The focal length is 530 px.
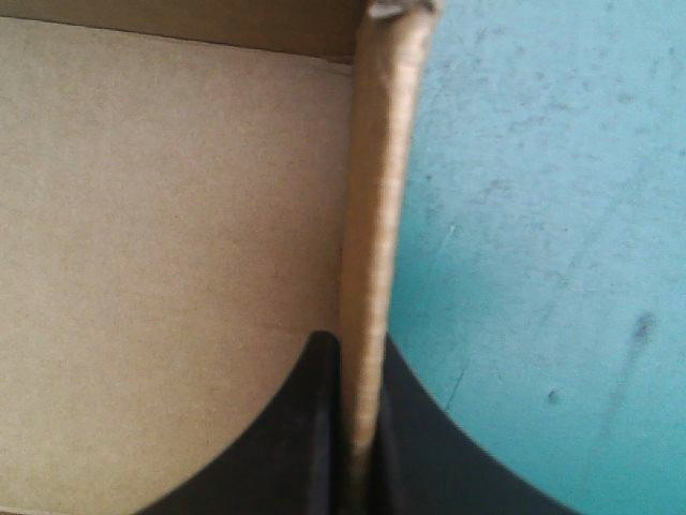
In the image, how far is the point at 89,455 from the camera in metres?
0.178

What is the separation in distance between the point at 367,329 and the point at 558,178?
0.335 feet

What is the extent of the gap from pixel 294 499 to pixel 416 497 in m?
0.014

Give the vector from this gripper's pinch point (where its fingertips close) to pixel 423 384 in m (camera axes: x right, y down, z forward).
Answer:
(0.026, 0.018, 0.053)

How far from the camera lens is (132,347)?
0.168 m

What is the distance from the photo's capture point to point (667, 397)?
0.562 ft

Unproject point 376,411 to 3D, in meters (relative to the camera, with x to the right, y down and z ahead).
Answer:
(0.006, 0.029, 0.086)

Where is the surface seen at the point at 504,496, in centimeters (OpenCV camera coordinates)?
(1.9, 3.1, 6.3)

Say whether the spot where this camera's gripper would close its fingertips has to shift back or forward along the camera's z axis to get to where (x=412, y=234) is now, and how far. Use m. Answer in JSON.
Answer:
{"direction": "forward", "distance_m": 0.046}

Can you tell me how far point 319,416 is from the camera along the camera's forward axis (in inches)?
3.30

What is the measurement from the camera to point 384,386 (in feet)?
0.305

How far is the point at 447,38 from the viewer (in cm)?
15.9

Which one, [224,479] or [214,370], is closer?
[224,479]

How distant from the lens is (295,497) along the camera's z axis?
62mm

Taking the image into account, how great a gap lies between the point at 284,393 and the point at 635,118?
133 millimetres

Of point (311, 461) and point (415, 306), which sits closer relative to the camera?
point (311, 461)

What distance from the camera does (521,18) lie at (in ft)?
0.516

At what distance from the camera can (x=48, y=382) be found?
17.4 cm

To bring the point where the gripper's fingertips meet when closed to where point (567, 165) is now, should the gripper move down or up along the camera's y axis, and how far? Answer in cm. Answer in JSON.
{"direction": "up", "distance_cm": 5.3}

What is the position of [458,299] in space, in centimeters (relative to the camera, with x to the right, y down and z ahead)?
(3.7, 2.2, 17.1)

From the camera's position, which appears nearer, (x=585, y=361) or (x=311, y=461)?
(x=311, y=461)

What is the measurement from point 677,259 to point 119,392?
0.180 m

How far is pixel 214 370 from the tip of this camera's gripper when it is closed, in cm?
6.3
